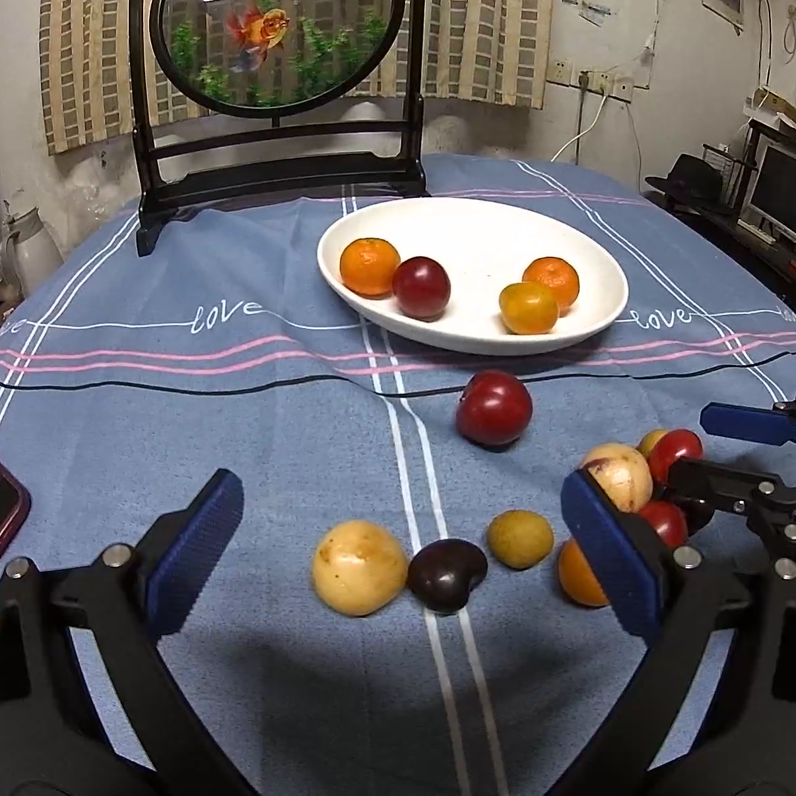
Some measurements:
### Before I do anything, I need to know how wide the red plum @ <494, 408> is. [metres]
0.037 metres

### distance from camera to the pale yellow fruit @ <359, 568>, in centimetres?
12.7 centimetres

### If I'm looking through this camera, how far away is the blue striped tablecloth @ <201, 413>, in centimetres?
21.3 centimetres

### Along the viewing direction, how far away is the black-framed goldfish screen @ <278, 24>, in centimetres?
33.1 centimetres

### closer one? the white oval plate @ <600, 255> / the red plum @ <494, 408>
the red plum

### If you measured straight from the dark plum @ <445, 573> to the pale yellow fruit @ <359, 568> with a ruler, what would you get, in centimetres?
3.2 centimetres

